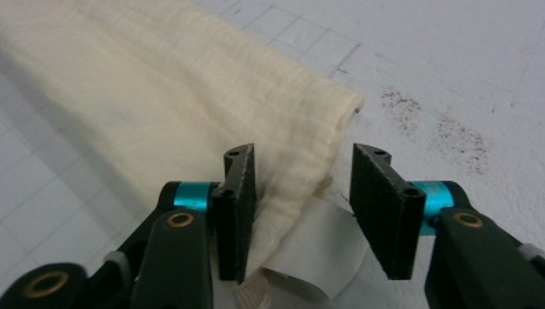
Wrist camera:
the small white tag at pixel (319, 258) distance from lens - 3.4 inches.
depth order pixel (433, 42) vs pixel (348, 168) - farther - Pixel (433, 42).
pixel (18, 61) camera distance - 5.6 inches.
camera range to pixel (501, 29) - 6.4 inches.
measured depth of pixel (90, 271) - 3.9 inches.
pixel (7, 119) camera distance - 5.4 inches.
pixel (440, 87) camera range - 5.6 inches.
